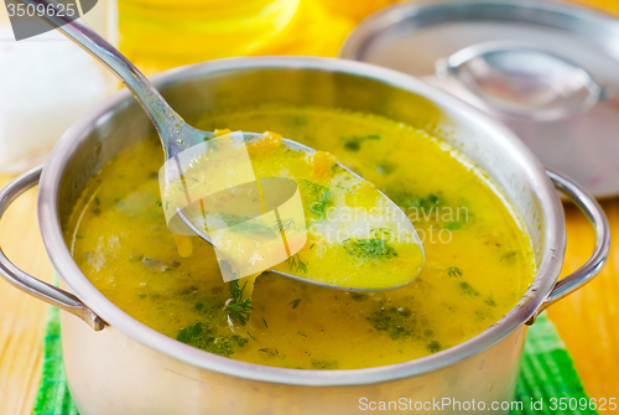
<question>For this image, determine the depth of the dill sprig at pixel (239, 304). Answer in a sentence.</question>
<answer>The dill sprig at pixel (239, 304) sits about 11.8 inches away.</answer>
<question>I'd like to know the width of the dill sprig at pixel (239, 304). Tell me briefly.</question>
<answer>Just about 0.3 inches.</answer>
<question>I need the actual distance from the pot handle at pixel (597, 249) to the dill sprig at pixel (239, 304), not the on-screen one. Tell me briefly.</question>
<answer>Roughly 4.3 inches.</answer>
